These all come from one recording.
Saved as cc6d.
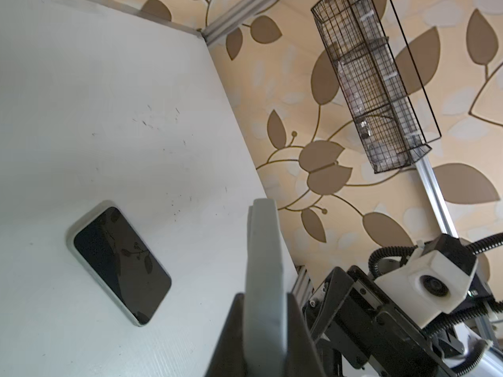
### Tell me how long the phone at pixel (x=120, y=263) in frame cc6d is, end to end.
14.8 cm.

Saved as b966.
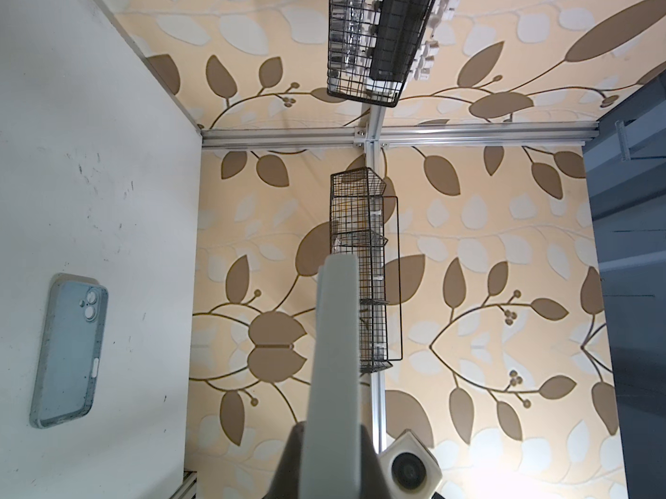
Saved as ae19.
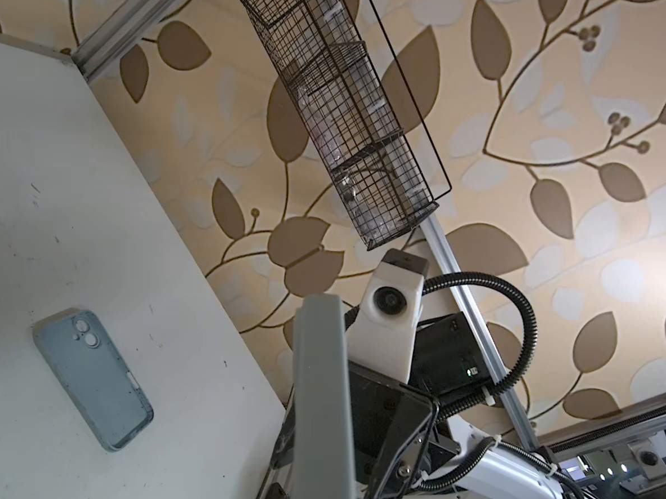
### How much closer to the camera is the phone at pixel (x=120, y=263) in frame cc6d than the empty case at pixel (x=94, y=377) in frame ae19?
7.9 cm.

